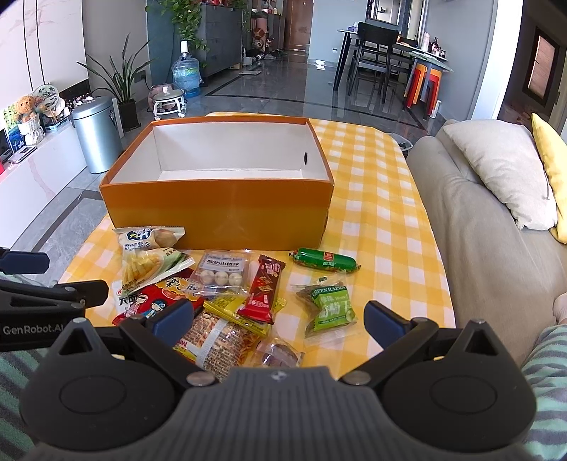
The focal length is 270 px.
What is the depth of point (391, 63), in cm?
259.4
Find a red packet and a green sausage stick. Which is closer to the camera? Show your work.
Red packet: at (258, 304), depth: about 25.4 cm
Green sausage stick: at (306, 256), depth: about 34.4 cm
Depths: 25.4 < 34.4
Answer: red packet
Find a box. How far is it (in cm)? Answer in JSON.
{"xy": [243, 181], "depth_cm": 28.8}
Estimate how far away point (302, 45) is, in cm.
461.8
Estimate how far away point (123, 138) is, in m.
1.534
